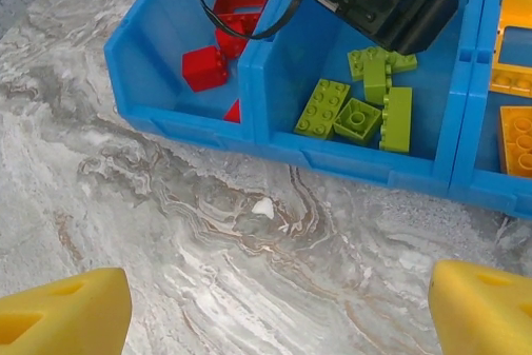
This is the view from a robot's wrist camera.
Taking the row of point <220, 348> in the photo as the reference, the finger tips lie above it.
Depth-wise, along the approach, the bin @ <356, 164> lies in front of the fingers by 204 millimeters.
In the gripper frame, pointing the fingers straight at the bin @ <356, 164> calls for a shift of 63 millimeters to the right and 88 millimeters down.
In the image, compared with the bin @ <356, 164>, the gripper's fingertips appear lower.
